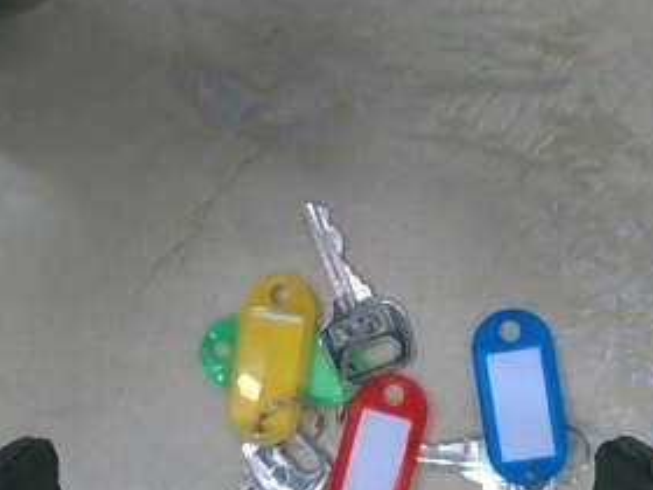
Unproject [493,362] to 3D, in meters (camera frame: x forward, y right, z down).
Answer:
(0.250, 0.046, 0.032)

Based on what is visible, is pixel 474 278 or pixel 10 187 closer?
pixel 474 278

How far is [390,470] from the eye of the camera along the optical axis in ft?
0.83

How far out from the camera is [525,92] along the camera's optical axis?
254 mm

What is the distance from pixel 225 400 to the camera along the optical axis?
269mm

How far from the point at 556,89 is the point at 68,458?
180 millimetres

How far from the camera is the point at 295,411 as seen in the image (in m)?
0.26

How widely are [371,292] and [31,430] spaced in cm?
11.6

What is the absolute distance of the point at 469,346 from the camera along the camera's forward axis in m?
0.26

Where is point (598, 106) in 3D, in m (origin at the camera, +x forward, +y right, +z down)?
(0.250, 0.072, -0.036)

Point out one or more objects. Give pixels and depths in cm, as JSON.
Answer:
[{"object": "keys", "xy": [376, 460], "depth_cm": 25.5}]

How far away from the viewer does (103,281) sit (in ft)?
0.91

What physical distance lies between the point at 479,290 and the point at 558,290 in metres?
0.02

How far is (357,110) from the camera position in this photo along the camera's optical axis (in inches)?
10.37

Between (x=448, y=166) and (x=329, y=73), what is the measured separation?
1.69 inches

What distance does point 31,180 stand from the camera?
0.931 feet

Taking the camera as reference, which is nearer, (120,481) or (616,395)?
(616,395)
